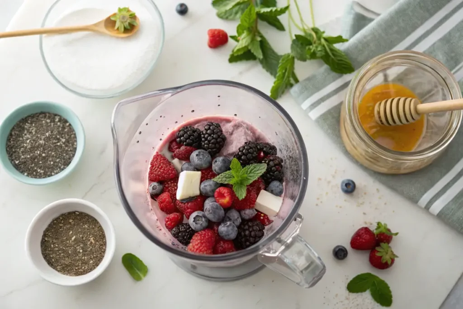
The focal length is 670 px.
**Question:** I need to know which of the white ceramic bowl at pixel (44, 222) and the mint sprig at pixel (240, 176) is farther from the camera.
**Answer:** white ceramic bowl

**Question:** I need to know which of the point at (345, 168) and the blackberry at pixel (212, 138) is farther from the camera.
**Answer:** point at (345, 168)

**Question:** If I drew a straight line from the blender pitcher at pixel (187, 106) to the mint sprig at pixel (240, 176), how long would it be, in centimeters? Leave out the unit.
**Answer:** 8.6

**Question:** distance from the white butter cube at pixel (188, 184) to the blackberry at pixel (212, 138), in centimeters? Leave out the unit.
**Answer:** 4.1

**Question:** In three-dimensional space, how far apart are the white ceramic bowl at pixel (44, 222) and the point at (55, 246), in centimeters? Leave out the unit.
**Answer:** 2.2

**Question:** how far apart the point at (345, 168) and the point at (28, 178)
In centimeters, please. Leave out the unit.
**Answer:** 27.8

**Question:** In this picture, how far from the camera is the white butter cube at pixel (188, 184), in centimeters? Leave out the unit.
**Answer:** 51.2

